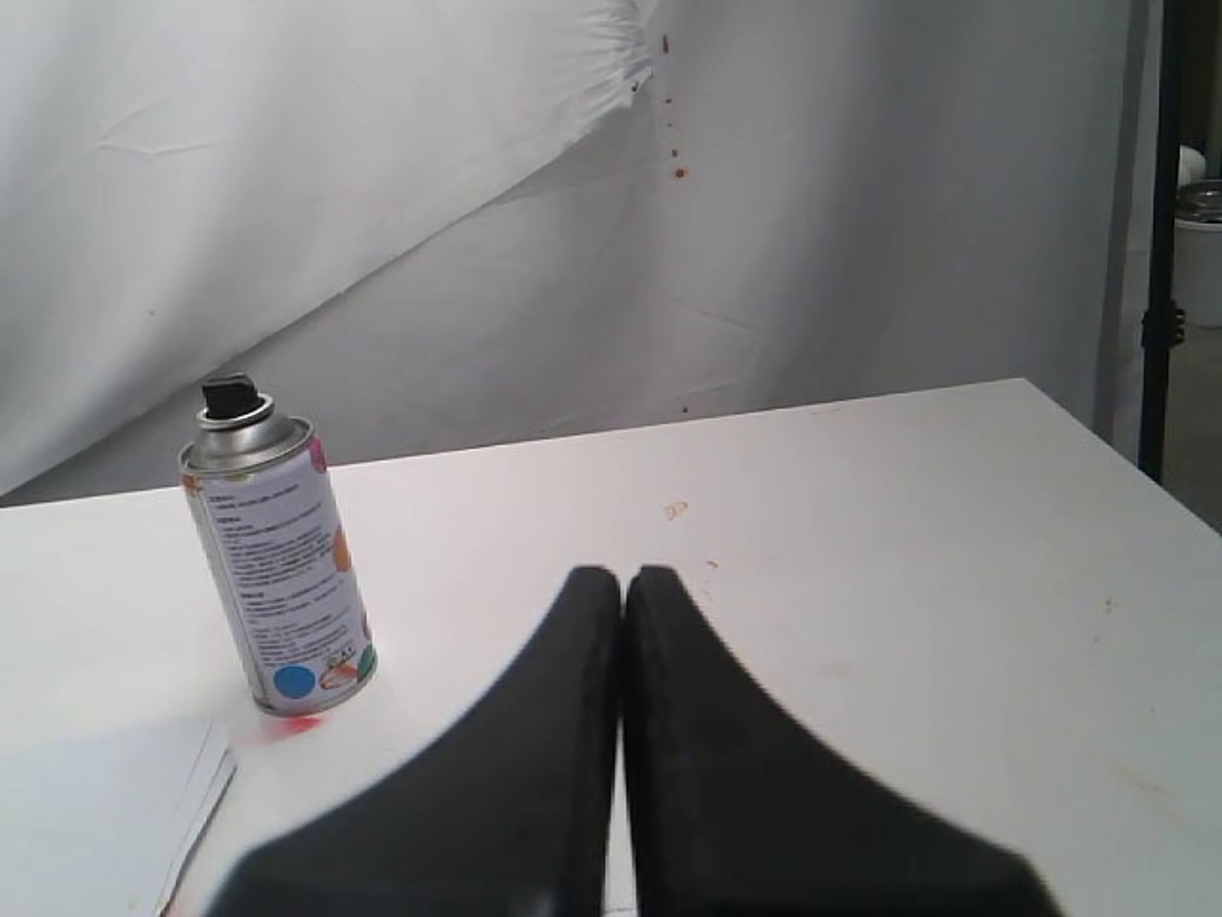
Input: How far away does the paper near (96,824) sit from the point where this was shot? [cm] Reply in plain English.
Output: The distance from the camera to the paper near (96,824) is 39.8 cm.
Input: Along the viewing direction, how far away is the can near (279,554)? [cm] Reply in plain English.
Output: From the lens, the can near (279,554) is about 41.6 cm away.
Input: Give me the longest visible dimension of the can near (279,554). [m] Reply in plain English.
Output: The true length of the can near (279,554), not its pixel size, is 0.163 m.
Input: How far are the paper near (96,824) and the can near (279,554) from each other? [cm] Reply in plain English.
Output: Straight-line distance, the paper near (96,824) to the can near (279,554): 13.1 cm.
